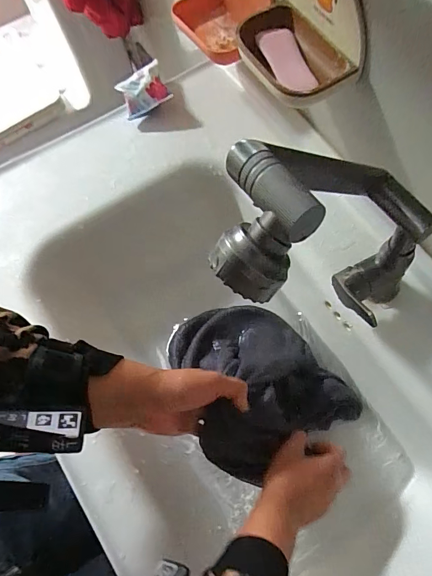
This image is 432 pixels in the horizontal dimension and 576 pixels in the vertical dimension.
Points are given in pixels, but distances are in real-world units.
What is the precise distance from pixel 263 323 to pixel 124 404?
0.277 m

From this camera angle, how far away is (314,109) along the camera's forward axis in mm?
521

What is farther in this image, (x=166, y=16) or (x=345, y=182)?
(x=166, y=16)

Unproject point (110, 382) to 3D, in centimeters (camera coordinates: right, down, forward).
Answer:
(-9.0, 8.5, 32.7)

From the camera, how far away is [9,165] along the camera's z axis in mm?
619

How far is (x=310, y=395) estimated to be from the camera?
0.507 m

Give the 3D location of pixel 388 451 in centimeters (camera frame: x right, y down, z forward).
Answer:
(24.5, 23.3, 47.4)

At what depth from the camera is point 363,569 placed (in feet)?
1.260

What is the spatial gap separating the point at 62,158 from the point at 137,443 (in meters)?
0.428

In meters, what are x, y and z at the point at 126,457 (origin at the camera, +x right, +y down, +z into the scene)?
(-0.105, 0.202, 0.428)

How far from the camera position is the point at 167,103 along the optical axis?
2.050 ft

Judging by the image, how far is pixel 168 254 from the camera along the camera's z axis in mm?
592

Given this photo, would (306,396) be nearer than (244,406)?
No

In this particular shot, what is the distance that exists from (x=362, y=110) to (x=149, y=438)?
503mm

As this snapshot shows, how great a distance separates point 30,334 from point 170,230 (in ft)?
1.005

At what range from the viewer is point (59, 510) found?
1.945 feet

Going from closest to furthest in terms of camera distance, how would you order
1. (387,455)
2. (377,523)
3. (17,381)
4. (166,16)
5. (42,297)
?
(17,381) → (377,523) → (387,455) → (42,297) → (166,16)

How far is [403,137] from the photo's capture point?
0.520 m

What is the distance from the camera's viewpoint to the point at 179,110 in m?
0.634

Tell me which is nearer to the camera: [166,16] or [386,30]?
[386,30]

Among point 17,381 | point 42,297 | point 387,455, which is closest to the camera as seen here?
point 17,381

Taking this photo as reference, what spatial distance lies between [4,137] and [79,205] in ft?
2.870

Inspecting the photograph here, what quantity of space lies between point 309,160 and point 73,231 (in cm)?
39.8
